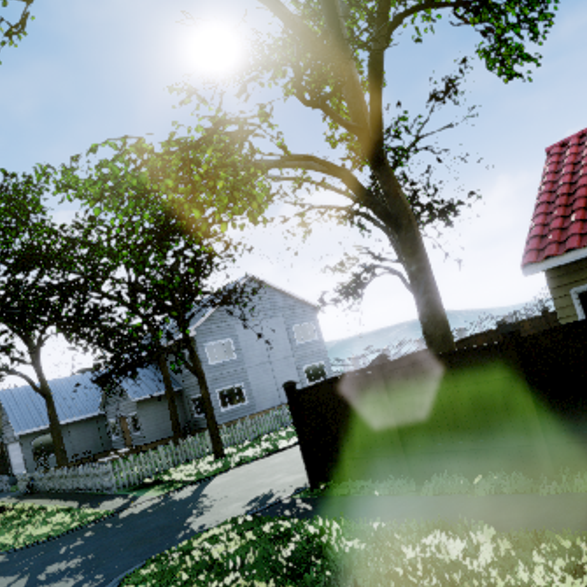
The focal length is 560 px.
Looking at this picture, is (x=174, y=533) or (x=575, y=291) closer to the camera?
(x=174, y=533)

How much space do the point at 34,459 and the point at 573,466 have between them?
39138 millimetres

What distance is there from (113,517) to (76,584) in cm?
622

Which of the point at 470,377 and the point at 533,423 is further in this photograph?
the point at 470,377

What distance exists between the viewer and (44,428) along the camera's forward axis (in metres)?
40.6

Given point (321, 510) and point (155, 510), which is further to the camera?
point (155, 510)

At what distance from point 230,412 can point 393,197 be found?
83.6 ft

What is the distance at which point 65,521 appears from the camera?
57.6ft

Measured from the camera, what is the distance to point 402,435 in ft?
32.1

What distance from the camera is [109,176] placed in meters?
11.8

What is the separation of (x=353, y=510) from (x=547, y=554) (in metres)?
4.48

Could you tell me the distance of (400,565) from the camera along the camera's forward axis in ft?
19.9

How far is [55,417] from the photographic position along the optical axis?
112 ft

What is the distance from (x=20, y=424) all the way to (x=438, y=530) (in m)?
39.7

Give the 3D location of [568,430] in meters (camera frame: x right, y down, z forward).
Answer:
(3.80, 1.89, 7.28)

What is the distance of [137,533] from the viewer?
13.0 m

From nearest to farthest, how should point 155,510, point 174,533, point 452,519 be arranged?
point 452,519 < point 174,533 < point 155,510

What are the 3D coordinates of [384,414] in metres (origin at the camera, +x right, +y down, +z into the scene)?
(1.72, 2.24, 10.07)

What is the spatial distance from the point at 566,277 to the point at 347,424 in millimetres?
6502

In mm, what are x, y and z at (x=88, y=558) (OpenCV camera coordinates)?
(-4136, 5492, 11953)

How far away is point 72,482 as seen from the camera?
81.9 feet

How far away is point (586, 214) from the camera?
12537mm

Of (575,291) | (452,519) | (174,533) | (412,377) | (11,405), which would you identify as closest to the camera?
(452,519)
